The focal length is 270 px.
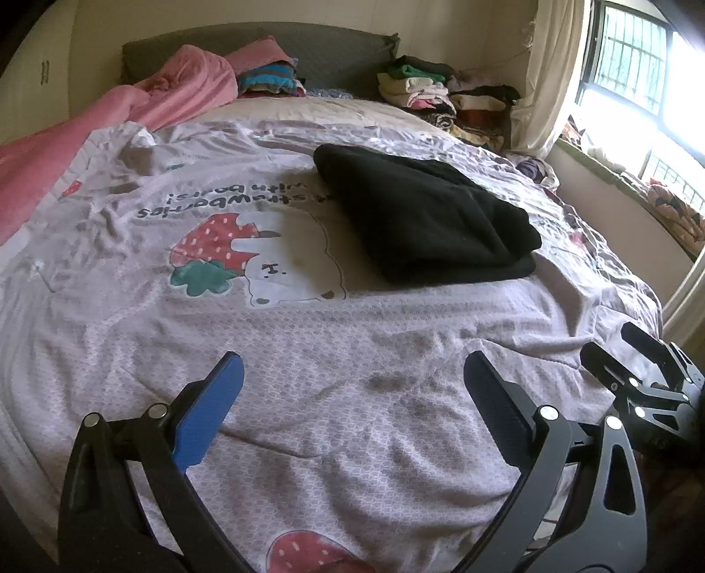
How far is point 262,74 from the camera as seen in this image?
46.65 inches

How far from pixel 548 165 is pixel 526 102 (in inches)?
22.24

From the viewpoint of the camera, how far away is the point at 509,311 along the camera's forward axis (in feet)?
0.695

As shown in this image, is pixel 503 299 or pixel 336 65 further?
pixel 336 65

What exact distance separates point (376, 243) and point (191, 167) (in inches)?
12.32

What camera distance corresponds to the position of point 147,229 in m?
0.224

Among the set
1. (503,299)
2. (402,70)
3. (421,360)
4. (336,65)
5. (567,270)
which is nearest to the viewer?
(421,360)

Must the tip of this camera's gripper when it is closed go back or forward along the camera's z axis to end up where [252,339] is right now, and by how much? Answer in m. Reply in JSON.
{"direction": "forward", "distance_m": 0.028}

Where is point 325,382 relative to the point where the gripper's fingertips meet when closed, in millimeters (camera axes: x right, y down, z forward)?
(-15, 23, 16)

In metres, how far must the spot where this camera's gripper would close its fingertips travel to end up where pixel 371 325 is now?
0.053

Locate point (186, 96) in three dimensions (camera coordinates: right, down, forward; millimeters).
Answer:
(-630, -699, 707)

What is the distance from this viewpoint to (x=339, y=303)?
0.629 ft

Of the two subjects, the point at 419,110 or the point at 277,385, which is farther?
the point at 419,110

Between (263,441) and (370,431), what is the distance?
0.058 m

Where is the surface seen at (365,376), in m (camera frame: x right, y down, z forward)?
(0.008, 0.056, 0.153)

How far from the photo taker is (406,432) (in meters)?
0.135

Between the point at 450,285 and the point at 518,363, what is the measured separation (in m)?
0.089

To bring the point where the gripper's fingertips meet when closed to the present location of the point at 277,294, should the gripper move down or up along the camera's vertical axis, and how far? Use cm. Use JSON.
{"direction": "up", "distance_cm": 2.5}

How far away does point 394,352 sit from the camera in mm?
167

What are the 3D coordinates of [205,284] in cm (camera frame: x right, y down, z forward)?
(-11.3, 0.3, 18.9)

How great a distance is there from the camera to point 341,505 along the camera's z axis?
100 mm

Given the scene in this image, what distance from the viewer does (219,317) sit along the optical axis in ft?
0.547

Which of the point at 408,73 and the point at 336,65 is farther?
the point at 336,65

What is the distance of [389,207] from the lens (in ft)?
0.692

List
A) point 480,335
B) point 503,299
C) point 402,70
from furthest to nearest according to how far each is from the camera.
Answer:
1. point 402,70
2. point 503,299
3. point 480,335

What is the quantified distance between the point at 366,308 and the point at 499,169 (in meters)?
0.714

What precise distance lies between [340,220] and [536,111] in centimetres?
192.2
